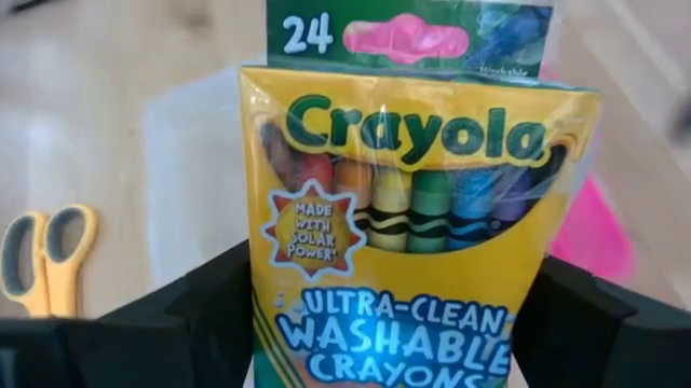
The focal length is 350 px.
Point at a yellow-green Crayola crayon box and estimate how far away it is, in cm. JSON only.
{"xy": [414, 171], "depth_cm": 6.9}
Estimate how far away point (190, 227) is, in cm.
26.3
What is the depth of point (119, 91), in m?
0.321
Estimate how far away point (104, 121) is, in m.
0.311
